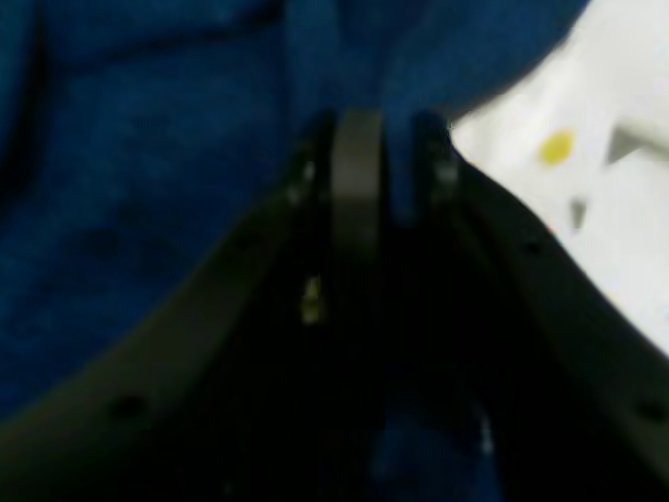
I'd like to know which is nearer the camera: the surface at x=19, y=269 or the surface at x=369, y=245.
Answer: I'd say the surface at x=369, y=245.
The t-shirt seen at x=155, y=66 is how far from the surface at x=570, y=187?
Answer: roughly 0.099 m
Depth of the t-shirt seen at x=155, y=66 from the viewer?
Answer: That's 0.130 m.
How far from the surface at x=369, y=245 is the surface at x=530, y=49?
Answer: ~0.059 m
